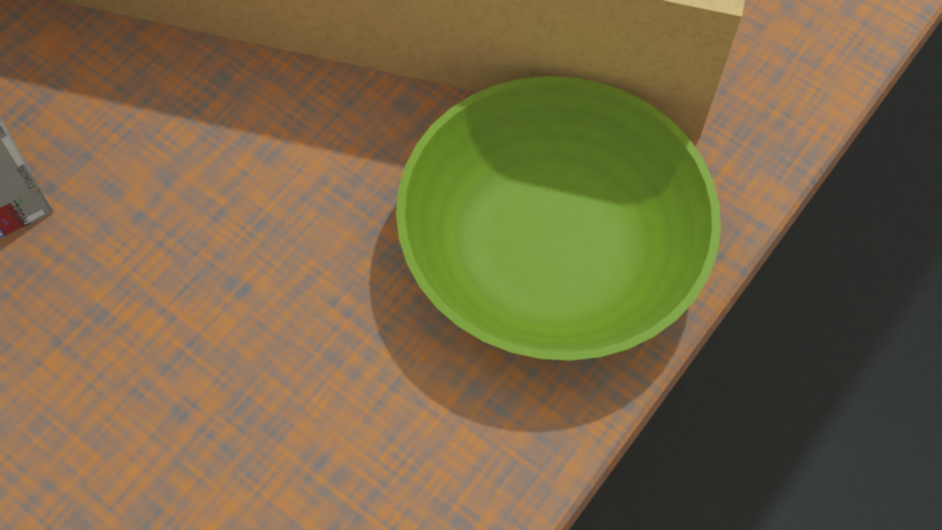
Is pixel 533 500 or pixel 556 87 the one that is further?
pixel 556 87

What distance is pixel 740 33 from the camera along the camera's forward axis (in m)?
0.481

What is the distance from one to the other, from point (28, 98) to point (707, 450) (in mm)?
876

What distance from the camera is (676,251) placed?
42.1cm

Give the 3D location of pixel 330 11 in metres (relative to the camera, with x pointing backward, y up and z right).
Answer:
(-0.445, 0.095, -0.053)

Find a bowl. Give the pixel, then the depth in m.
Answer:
[558, 218], 0.437 m

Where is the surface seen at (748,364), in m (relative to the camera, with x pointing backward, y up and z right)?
(-1.236, -0.104, 0.291)

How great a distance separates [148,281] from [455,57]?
14.2cm

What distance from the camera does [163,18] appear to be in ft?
1.561

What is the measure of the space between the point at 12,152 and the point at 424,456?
0.174 meters

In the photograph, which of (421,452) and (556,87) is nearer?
(421,452)

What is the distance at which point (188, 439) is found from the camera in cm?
40.1

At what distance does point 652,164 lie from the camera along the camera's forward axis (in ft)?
1.430

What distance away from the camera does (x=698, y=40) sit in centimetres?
40.7

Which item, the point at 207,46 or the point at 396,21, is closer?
the point at 396,21

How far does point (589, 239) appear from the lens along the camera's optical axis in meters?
0.433

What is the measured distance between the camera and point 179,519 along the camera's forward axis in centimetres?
38.9

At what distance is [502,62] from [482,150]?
3.5 cm
